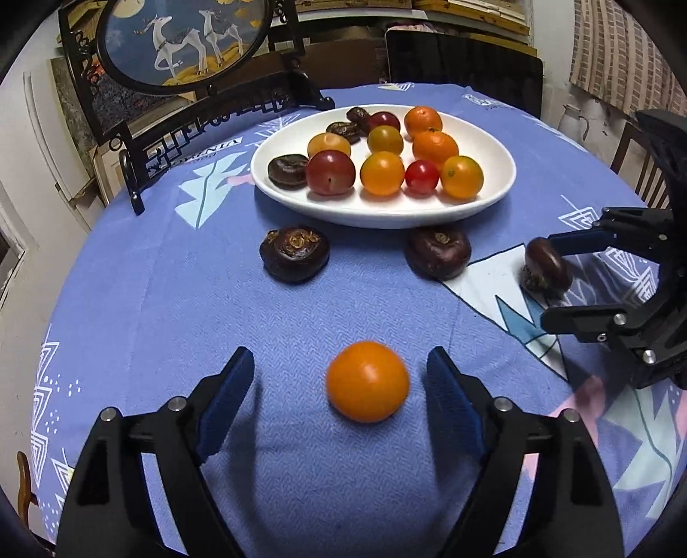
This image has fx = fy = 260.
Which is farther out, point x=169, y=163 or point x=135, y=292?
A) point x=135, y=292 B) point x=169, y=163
B
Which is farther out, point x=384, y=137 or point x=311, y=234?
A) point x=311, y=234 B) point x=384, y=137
B
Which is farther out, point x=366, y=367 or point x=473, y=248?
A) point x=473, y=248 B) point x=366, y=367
A
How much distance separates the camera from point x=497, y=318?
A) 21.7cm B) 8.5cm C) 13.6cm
C
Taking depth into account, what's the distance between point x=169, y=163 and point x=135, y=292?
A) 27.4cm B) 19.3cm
A
